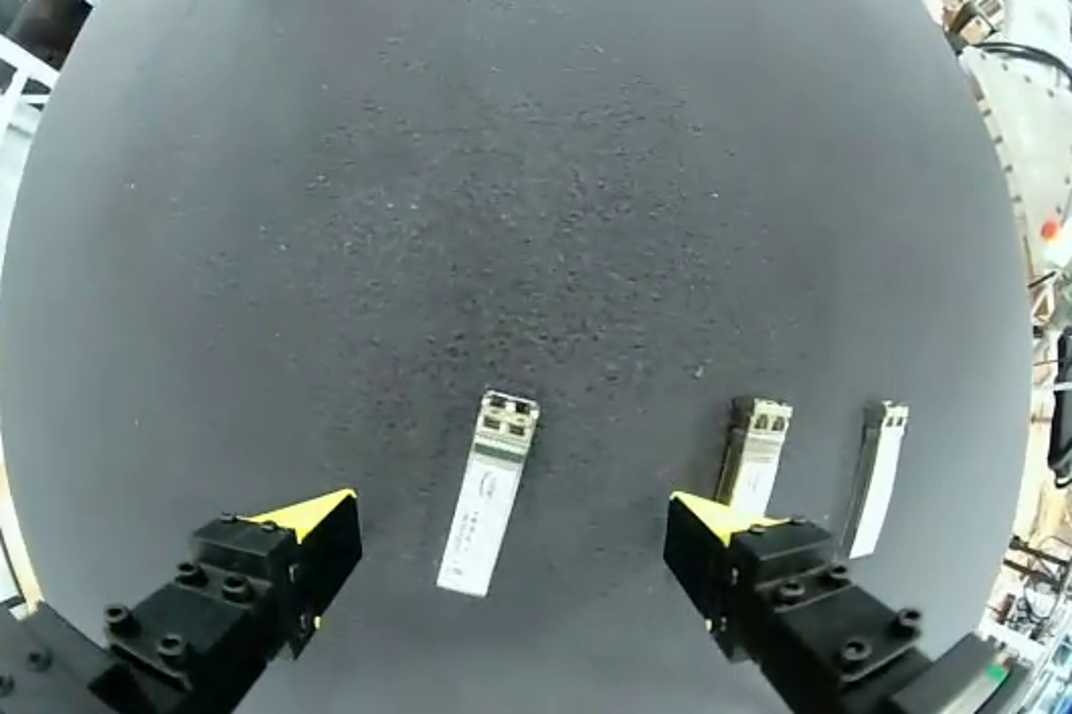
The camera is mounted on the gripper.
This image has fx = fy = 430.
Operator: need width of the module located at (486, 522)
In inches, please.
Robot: around 0.5 in
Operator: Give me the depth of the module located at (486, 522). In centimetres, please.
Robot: around 10.2 cm
